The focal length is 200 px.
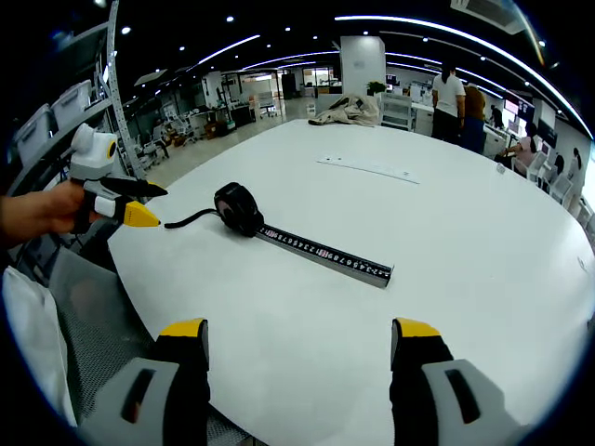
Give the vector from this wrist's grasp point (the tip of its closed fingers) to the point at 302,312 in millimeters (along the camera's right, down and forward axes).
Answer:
(-2, 43, 108)

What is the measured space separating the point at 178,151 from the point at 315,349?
16.335 feet

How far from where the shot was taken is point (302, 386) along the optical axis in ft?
0.535

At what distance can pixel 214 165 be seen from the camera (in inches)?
25.16

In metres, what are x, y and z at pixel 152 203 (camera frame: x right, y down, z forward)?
(-0.486, -0.087, 0.511)

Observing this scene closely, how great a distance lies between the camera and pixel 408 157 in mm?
561

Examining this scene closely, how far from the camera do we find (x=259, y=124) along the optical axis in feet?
14.029

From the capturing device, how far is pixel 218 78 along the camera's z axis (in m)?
4.219

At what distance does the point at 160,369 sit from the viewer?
0.166 ft

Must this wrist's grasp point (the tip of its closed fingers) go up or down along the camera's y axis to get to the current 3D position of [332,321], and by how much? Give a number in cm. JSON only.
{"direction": "down", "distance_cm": 5.0}

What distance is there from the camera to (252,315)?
23.4 centimetres

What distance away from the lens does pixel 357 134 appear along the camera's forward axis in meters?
0.762

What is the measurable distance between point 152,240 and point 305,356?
1.366 ft

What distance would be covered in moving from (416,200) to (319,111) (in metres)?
1.080

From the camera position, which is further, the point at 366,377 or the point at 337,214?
the point at 337,214

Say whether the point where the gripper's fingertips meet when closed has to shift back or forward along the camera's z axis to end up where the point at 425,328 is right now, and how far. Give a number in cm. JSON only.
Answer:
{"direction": "back", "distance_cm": 4.1}

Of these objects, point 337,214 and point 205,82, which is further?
point 205,82

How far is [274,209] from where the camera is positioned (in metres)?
0.399

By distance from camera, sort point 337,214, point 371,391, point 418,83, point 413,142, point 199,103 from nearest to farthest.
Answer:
1. point 371,391
2. point 337,214
3. point 413,142
4. point 418,83
5. point 199,103

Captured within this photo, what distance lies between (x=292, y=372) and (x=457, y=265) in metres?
0.297

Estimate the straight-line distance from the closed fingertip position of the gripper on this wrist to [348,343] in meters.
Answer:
0.113

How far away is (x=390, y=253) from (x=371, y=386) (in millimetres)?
201

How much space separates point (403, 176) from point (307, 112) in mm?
4934

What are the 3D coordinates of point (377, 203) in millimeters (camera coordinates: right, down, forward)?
(158, -53, 382)

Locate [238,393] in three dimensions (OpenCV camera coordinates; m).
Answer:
(-0.070, 0.185, 0.157)

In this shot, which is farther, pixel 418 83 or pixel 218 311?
pixel 418 83

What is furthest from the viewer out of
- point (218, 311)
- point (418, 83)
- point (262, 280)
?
point (418, 83)
